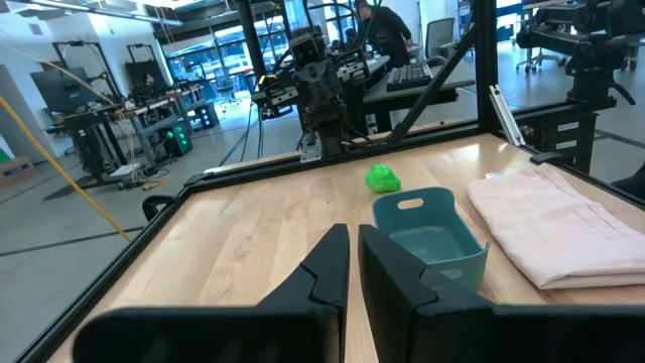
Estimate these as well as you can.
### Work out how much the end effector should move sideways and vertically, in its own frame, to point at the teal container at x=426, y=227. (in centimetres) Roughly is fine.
It's 13 centimetres to the right and 15 centimetres down.

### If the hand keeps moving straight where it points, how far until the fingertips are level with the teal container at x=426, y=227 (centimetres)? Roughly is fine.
Roughly 30 centimetres ahead of the tips.

